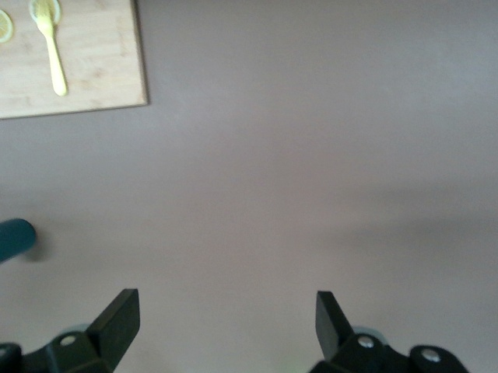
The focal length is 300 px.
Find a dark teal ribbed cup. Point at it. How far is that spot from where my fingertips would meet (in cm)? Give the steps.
Where the fingertips would meet: pixel (231, 297), depth ≈ 16.4 cm
Dark teal ribbed cup: pixel (18, 233), depth ≈ 61.1 cm
Forward = object depth - fingertip depth = 61.1 - 16.4 = 44.7 cm
Right of the fingertips ≈ -46.6 cm
Down from the fingertips ≈ 3.4 cm
Straight-line distance = sqrt(forward^2 + right^2 + down^2) = sqrt(44.7^2 + (-46.6)^2 + 3.4^2) = 64.7 cm
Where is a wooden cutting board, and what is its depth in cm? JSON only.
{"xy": [97, 30], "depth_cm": 55.3}
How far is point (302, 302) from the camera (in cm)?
61.4
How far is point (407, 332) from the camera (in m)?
0.602
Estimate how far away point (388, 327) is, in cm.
60.5
